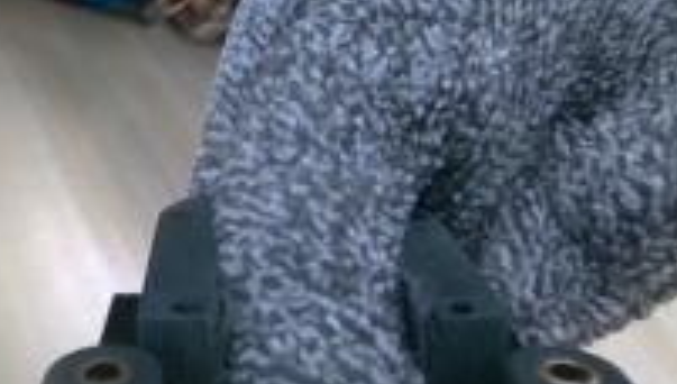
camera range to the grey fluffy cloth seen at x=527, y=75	10.1cm.
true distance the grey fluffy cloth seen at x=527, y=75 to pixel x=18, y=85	12.9cm.
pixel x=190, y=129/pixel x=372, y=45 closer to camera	Pixel x=372, y=45.
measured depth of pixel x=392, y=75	9.6cm.
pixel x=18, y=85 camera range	17.6cm.
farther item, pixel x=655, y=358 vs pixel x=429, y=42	Pixel x=655, y=358.
